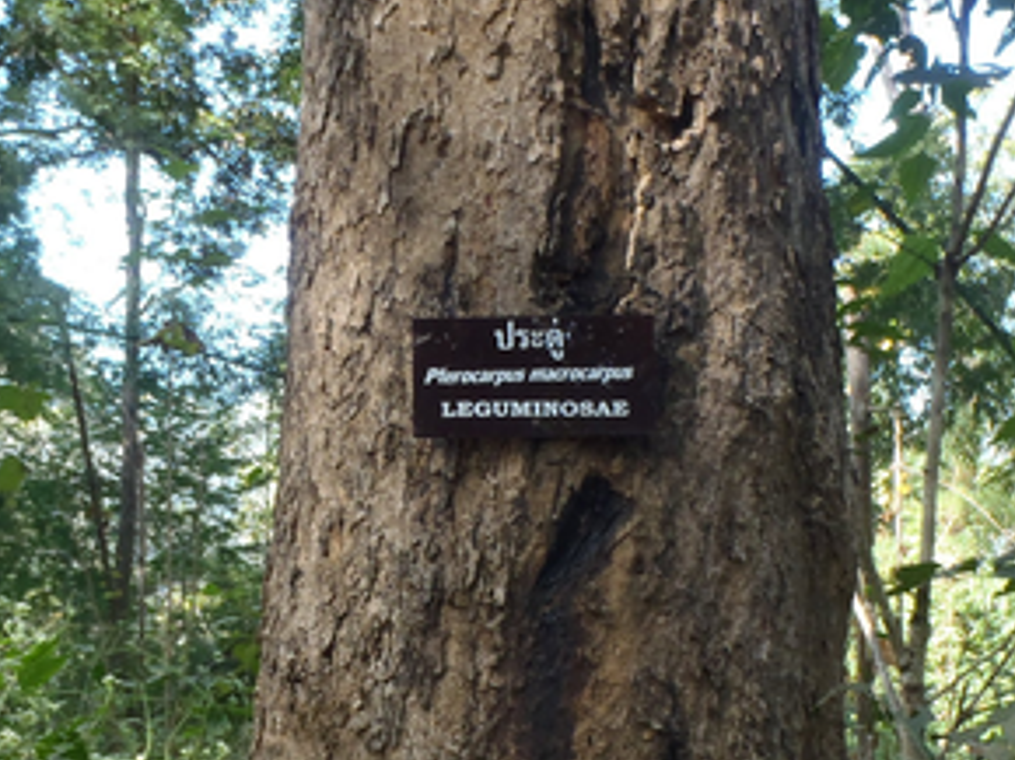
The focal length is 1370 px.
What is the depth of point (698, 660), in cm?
111.6
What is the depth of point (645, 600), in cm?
111.5
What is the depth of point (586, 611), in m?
1.11
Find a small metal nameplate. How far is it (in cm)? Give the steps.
Pixel: (537, 380)
Edge pixels: (418, 376), (656, 380)
Size in pixels = √((656 - 418)² + (380 - 376)²) = 238 px
Physical size ≈ 19.5 cm
Distance = focal length × physical size / size in pixels = 1370 × 19.5 / 238 = 112.2 cm
